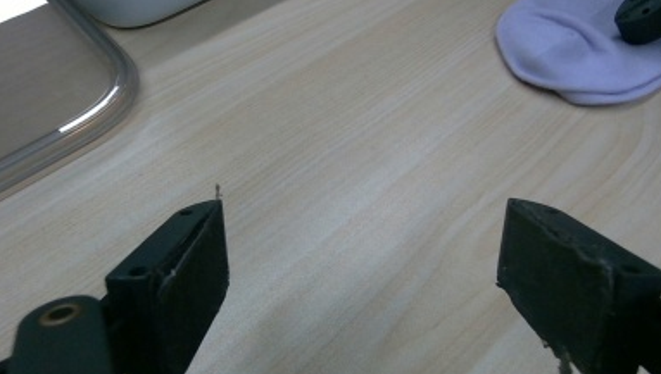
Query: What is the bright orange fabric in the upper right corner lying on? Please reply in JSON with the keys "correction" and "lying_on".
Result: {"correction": "The fabric is lavender, not bright orange.", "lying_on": "a light wood-look surface"}
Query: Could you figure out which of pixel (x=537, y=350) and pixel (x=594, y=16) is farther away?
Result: The farther one is pixel (x=594, y=16).
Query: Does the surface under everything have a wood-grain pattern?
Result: Yes, it has a pale wood-grain pattern.
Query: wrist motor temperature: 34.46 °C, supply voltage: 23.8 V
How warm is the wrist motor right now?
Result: The wrist motor is at 34.46 °C.
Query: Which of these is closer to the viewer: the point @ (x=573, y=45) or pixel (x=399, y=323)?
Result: Pixel (x=399, y=323).
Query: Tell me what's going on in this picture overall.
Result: A pair of dark gripper fingers is held open over a mostly empty, light wood-look surface. A grey, tray-like item with a rounded corner and part of a pale container sit at the upper left, and a soft lavender fabric item lies at the upper right with something dark touching it.
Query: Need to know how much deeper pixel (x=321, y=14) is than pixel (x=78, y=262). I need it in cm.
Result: Roughly 7.9 cm farther from the camera.
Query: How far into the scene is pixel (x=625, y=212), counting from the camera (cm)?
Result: Roughly 15.1 cm from the viewpoint.
